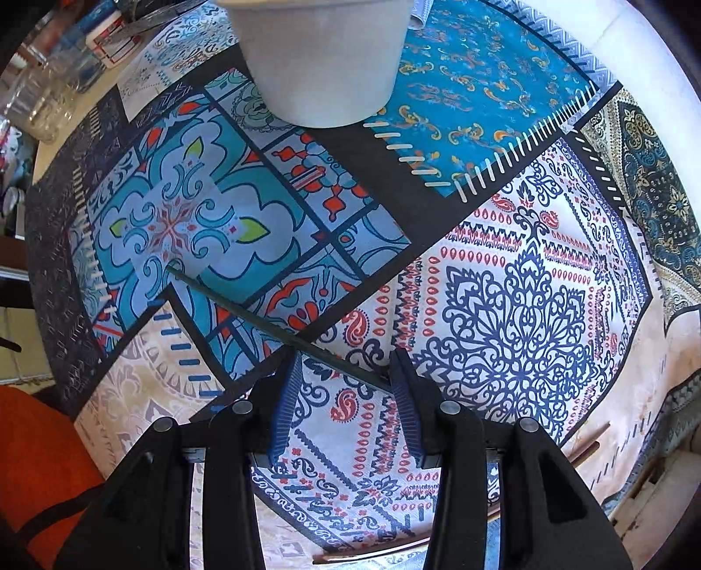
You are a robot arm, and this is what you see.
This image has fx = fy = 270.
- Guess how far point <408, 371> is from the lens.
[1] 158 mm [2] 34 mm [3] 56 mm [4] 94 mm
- [4] 94 mm
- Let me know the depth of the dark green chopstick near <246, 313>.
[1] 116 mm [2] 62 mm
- [1] 116 mm
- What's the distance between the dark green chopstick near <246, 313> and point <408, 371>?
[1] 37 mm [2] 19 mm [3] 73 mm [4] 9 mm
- [3] 73 mm
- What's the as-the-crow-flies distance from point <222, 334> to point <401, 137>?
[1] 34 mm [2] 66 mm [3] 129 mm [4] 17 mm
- [3] 129 mm
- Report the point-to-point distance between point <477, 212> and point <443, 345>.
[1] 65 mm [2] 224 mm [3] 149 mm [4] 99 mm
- [1] 65 mm
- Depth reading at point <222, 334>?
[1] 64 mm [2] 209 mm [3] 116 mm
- [3] 116 mm
